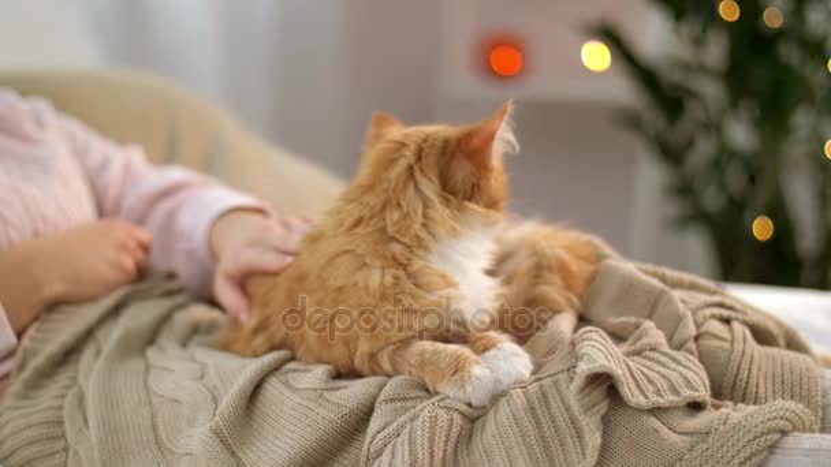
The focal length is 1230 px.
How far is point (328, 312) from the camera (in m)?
1.063
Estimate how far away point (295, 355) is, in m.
1.102
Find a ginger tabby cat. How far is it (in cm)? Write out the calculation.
Position in the image: (416, 269)
Edges: (224, 348), (574, 236)
Span in pixels = sqrt((574 - 224)^2 + (348 - 236)^2) = 367 px
Actual span ≈ 32.0 cm
Distance from the camera = focal length * actual span / span in pixels = 1230 * 32.0 / 367 = 107.2 cm
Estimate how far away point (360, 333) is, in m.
1.046
